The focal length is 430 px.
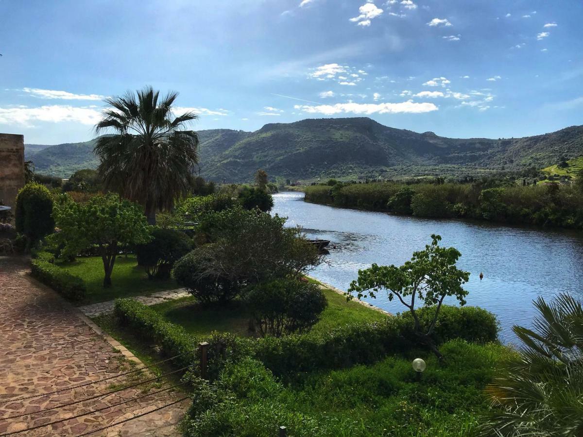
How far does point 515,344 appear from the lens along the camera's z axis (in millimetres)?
11422

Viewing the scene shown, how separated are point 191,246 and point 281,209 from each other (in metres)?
49.6

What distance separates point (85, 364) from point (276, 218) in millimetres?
6076

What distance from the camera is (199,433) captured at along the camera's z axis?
5078 millimetres

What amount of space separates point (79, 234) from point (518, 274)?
67.8 feet

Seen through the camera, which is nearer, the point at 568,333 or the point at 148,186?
the point at 568,333

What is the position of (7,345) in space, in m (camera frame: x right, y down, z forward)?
(-5.74, 2.57, 8.62)

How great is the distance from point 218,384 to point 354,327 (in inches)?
134

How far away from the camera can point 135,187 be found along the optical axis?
16.4m

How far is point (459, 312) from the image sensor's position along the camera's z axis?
9.81 metres

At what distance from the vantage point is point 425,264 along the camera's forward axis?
8.75 metres

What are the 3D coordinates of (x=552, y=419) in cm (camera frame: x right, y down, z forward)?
(196, 152, 321)

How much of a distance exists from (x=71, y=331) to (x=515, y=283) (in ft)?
61.8

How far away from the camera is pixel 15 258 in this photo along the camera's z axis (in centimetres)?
1836

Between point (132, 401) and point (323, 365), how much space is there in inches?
130

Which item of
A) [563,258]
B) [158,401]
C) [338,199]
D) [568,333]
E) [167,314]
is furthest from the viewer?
[338,199]

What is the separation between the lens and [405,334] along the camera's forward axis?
916 cm

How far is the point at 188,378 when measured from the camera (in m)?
6.49

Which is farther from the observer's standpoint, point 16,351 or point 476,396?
point 16,351

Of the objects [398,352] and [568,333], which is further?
[398,352]

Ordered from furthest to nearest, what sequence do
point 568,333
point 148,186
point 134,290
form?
1. point 148,186
2. point 134,290
3. point 568,333

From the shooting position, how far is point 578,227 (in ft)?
135

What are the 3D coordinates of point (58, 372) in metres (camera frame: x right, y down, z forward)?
(-4.07, 2.69, 7.44)
